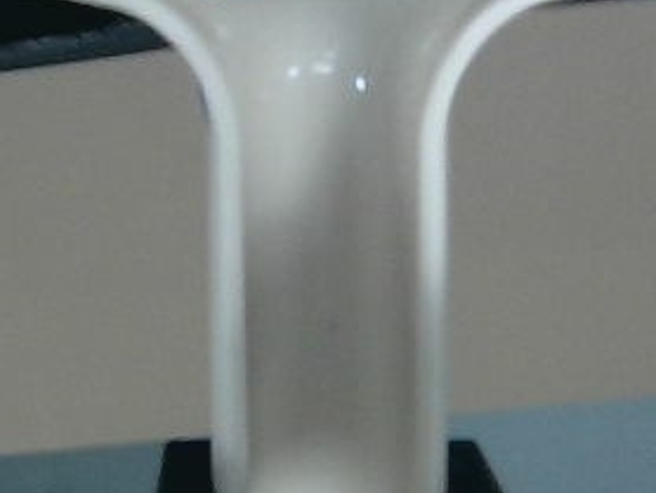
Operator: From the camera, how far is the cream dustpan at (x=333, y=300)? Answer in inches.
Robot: 5.7 in
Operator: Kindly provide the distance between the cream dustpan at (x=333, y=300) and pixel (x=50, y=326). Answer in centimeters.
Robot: 39.9 cm
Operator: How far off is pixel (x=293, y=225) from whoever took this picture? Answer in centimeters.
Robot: 14.4 cm
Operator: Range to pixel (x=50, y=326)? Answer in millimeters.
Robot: 520 mm
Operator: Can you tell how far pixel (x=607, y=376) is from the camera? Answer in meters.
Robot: 0.543 m
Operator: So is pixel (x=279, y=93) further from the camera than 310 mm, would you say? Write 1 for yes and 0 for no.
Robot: 0
